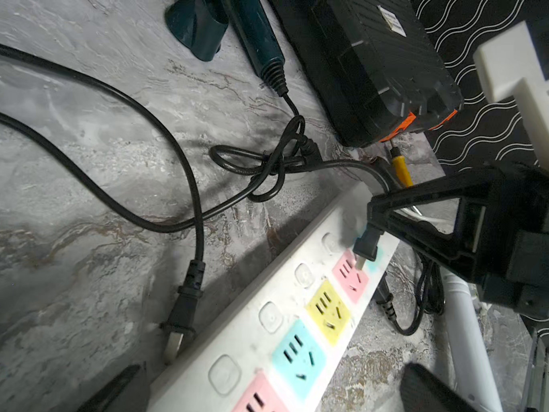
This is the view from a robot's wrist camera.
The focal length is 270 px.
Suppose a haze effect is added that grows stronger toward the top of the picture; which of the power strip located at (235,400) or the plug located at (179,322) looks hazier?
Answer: The plug
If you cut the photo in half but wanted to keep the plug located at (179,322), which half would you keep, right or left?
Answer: Left
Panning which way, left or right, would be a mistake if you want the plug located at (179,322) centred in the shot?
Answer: Right
